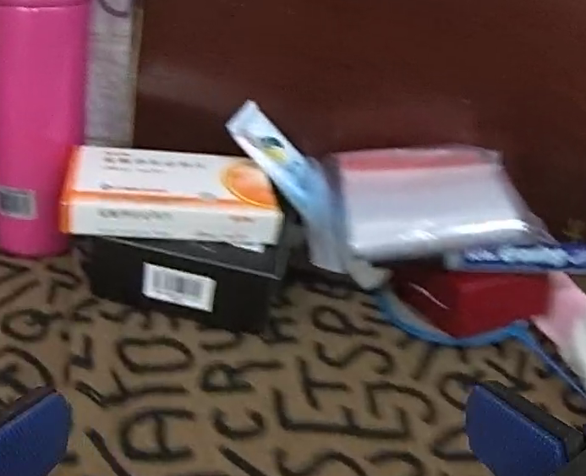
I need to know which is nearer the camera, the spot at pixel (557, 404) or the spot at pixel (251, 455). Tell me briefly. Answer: The spot at pixel (251, 455), I think.
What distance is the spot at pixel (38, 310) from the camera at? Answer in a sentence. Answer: I'd estimate 32.9 centimetres.
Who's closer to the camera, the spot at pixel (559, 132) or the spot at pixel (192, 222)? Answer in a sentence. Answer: The spot at pixel (192, 222) is closest.
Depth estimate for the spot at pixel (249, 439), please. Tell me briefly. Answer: About 28.7 centimetres.
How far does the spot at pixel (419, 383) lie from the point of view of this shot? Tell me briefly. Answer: Around 33.4 centimetres.
